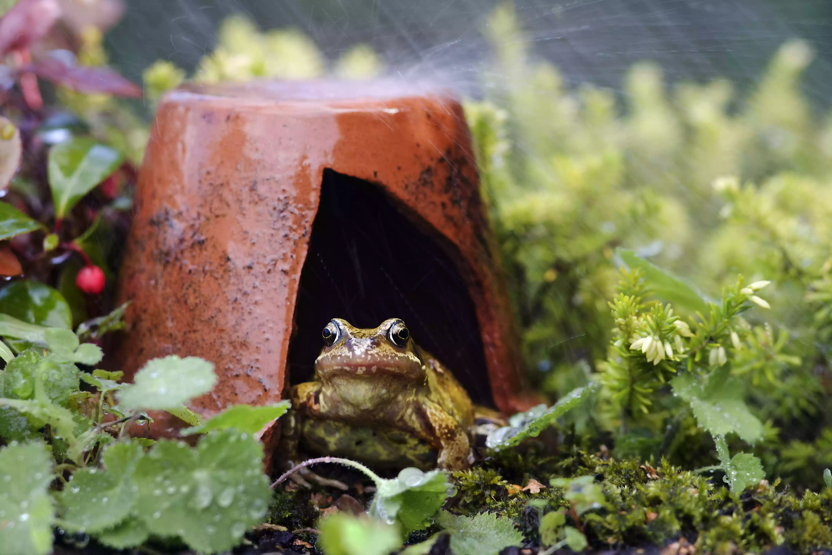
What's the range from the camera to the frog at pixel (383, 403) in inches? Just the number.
9.2
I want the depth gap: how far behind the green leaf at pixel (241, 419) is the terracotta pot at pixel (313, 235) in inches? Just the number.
1.5
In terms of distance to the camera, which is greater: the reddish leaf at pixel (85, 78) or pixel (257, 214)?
reddish leaf at pixel (85, 78)
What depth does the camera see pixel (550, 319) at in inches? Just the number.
13.2
